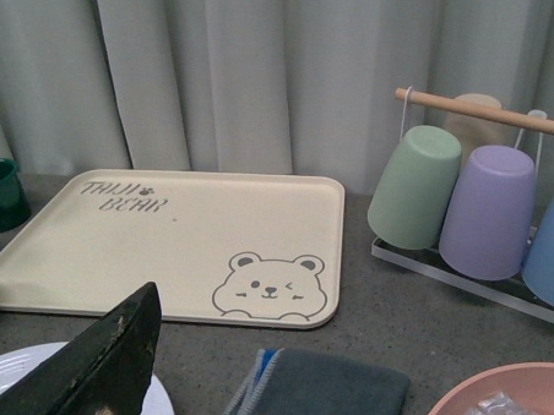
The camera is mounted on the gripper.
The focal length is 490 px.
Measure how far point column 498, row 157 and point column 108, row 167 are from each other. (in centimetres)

53.6 centimetres

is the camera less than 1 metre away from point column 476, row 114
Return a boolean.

True

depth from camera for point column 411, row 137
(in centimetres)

44.4 centimetres

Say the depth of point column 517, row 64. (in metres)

0.537 metres

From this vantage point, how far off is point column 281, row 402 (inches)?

15.1 inches

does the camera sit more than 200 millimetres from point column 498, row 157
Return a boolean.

True

